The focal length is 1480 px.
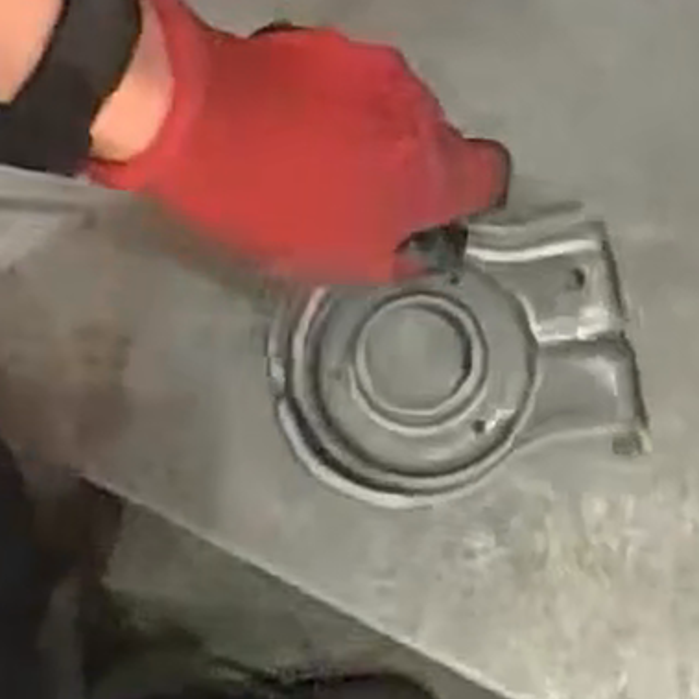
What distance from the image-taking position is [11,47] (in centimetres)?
36.2

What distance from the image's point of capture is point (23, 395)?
539mm

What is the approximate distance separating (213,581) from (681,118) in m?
0.794

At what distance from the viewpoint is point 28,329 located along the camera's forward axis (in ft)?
1.771

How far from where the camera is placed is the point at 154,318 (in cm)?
54.0

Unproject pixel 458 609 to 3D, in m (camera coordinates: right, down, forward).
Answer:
(0.038, 0.089, 0.515)

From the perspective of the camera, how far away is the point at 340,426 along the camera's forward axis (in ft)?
1.701

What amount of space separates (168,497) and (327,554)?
0.060m

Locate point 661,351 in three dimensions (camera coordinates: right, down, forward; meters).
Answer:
(0.112, 0.001, 0.528)

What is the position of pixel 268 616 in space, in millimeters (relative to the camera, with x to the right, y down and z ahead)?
(-66, 219, 1238)

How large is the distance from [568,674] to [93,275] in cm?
21.9

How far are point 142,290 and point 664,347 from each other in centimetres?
19.0

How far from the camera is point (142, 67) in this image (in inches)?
15.54

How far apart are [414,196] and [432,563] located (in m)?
0.138

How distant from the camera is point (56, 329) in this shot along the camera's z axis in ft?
1.771

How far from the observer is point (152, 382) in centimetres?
53.8

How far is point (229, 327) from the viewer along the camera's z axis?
0.538 metres

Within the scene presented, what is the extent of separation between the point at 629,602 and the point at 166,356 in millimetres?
185
